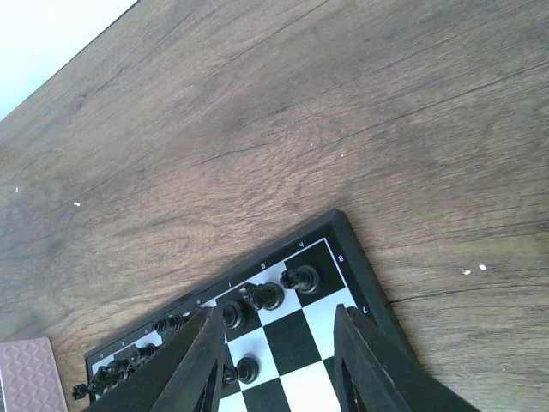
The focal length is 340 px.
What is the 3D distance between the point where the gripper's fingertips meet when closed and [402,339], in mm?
116

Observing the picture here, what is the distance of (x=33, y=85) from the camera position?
56.8 cm

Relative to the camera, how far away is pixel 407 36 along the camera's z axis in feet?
0.732

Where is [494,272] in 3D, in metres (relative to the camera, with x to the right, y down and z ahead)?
(0.115, 0.035, 0.173)

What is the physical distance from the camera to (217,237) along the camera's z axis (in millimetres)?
277

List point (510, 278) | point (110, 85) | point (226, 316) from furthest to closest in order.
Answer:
point (110, 85) → point (226, 316) → point (510, 278)

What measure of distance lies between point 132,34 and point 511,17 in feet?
1.312

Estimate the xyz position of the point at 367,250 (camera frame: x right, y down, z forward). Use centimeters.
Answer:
(5.9, 2.8, 21.0)

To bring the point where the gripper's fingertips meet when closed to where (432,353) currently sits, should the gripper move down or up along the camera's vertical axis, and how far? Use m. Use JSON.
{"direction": "down", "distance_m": 0.046}

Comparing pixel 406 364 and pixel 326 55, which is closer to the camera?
pixel 406 364

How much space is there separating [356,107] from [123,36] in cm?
35.0

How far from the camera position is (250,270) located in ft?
0.764

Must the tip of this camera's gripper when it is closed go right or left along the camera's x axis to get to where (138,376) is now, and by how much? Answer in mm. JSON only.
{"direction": "left", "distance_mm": 25}

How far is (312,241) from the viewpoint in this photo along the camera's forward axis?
212 mm

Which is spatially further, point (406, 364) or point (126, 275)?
point (126, 275)

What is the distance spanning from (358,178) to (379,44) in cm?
9.7

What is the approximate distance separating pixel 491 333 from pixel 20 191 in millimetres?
600

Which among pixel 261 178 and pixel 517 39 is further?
pixel 261 178

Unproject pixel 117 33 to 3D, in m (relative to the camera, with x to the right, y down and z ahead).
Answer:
(-0.206, -0.228, 0.438)

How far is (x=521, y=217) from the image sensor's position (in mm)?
171

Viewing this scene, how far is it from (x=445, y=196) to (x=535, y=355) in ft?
0.288

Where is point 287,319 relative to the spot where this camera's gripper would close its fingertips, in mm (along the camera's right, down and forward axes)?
(8, 37, 116)

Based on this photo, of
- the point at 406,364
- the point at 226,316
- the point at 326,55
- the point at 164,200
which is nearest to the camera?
the point at 406,364

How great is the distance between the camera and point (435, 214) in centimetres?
19.3

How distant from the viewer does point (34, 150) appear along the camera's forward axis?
501 mm

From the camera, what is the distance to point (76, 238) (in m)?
0.392

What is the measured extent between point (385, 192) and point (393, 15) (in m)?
0.127
